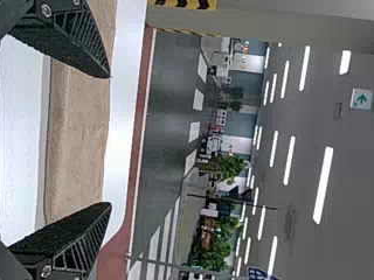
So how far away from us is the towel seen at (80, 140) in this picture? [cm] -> 45.3 centimetres
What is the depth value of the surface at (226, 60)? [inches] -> 335.9 inches
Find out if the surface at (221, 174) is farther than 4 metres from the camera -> Yep
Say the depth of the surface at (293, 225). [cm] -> 530.4 centimetres
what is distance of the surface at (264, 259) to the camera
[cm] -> 752.2 centimetres
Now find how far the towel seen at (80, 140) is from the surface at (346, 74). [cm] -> 425.5 centimetres
